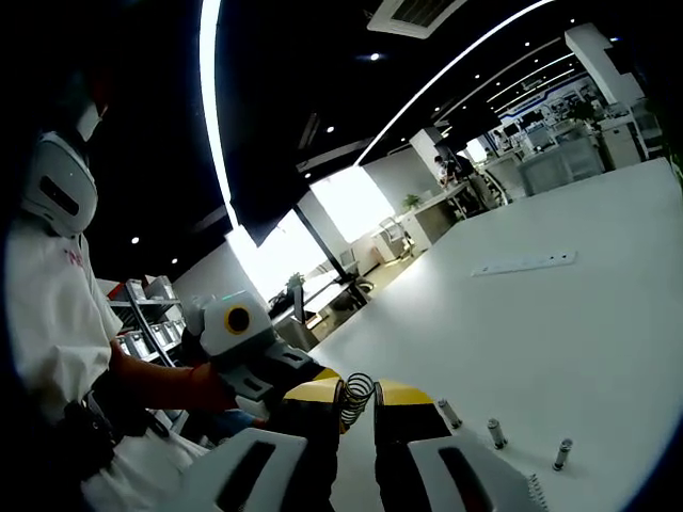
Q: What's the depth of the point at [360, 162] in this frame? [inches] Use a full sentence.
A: Seen from the camera, the point at [360, 162] lies at a depth of 205.8 in.
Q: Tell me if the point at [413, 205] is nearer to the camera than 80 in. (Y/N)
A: N
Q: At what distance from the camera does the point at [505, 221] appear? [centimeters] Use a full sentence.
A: The point at [505, 221] is at a depth of 72.3 cm.
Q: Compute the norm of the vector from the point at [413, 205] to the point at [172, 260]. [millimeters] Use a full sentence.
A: The segment joining the point at [413, 205] and the point at [172, 260] has a length of 5091 mm.
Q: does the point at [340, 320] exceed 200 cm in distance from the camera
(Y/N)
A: Y
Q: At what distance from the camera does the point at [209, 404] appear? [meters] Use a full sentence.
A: The camera is separated from the point at [209, 404] by 0.198 m.
